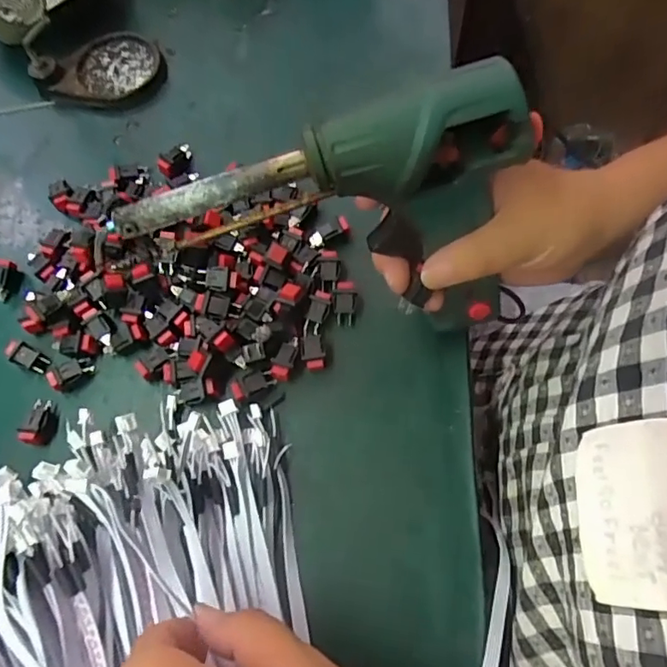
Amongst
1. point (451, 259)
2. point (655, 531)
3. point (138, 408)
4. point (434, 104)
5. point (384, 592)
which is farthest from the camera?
point (138, 408)

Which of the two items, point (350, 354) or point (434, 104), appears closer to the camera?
point (434, 104)

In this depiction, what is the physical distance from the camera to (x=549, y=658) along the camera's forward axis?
23.5 centimetres

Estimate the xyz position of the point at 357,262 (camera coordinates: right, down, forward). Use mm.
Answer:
(15, -45, 341)

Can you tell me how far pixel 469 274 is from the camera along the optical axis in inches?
9.94

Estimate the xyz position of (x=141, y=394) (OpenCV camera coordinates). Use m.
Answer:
(-0.113, 0.036, 0.317)

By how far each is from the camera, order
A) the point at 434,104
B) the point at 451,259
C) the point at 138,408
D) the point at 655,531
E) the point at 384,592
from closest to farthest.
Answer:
the point at 655,531, the point at 434,104, the point at 451,259, the point at 384,592, the point at 138,408

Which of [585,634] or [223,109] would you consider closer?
[585,634]

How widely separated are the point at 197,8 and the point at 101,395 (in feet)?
1.022

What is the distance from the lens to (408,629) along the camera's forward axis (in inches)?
10.49

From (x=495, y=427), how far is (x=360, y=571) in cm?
13.2

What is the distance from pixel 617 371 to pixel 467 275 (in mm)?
81

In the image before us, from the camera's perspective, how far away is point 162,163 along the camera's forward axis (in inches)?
14.16

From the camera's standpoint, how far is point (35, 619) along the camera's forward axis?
240 mm

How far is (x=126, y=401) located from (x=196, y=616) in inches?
5.41

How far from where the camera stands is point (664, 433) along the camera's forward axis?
0.175 meters

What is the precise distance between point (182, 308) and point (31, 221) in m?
0.145

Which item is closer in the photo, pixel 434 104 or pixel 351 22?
pixel 434 104

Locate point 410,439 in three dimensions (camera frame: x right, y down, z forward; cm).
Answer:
(4.3, 5.9, 29.7)

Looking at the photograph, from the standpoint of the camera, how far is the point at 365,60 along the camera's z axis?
40.0 cm

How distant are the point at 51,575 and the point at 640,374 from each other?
0.254 m

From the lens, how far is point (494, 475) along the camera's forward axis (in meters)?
0.338

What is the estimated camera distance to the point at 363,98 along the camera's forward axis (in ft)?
1.328
